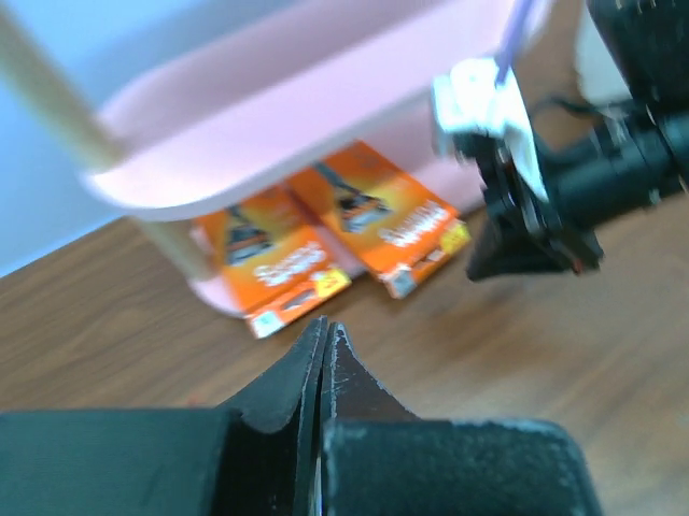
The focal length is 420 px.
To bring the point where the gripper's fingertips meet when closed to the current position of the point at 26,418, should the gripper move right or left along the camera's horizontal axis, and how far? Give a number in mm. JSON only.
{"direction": "left", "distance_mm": 18}

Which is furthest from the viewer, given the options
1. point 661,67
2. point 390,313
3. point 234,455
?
point 390,313

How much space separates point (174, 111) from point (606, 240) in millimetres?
422

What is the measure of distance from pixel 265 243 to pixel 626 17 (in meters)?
0.332

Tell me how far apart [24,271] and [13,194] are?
0.112 metres

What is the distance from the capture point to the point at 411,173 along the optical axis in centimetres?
47.3

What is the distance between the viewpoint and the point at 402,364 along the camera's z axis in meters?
0.389

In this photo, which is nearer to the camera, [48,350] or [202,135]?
[202,135]

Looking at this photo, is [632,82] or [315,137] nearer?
[632,82]

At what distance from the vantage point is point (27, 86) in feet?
0.799

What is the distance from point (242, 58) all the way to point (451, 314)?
0.298 m

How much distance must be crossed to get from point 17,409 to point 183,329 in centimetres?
18.3

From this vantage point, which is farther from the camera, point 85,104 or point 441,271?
point 441,271

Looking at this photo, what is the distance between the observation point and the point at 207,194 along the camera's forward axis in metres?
0.278

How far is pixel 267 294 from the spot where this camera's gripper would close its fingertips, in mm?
258

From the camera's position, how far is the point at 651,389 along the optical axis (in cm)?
34.5

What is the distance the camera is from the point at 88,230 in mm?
545

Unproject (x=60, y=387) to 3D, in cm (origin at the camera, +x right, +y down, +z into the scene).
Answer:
(-30.3, 13.1, 43.1)

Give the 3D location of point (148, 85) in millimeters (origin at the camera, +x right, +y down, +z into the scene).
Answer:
(-171, -148, 349)

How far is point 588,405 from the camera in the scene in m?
0.346

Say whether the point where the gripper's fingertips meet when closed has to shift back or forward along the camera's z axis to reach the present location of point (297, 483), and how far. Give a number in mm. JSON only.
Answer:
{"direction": "back", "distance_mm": 88}

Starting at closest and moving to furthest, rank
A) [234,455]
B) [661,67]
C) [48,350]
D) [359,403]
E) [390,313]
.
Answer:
[234,455]
[359,403]
[661,67]
[390,313]
[48,350]

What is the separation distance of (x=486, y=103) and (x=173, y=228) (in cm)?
28.5

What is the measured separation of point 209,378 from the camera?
0.411 m

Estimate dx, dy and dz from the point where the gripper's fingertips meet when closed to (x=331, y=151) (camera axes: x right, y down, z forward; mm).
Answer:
(-6, -102, 146)

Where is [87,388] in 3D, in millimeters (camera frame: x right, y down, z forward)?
(-271, 131, 426)

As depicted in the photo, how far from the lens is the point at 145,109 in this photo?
1.096ft
